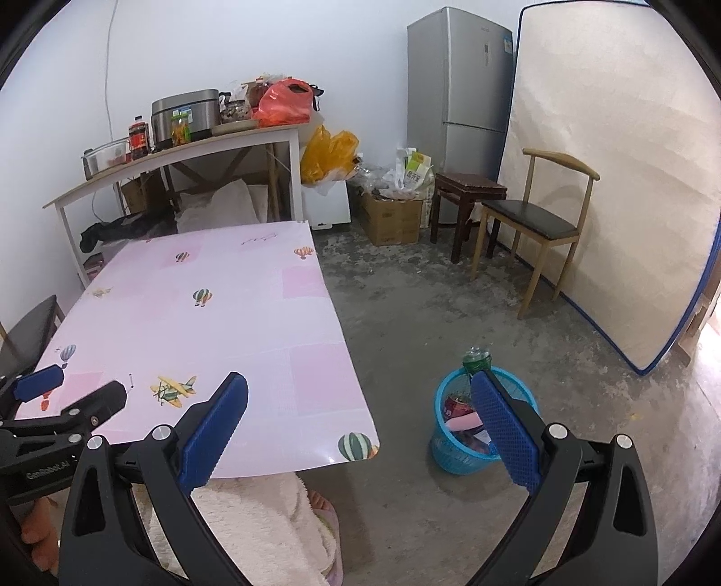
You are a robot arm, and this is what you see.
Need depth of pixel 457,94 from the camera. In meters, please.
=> 1.318 meters
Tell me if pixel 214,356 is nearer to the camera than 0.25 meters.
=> Nope
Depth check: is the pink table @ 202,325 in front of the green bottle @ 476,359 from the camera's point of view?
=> Yep
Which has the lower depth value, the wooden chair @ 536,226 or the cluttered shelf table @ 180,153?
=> The cluttered shelf table
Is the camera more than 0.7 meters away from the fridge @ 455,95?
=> Yep
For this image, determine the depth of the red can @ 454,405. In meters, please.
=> 0.594 meters
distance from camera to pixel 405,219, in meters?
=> 1.566 meters
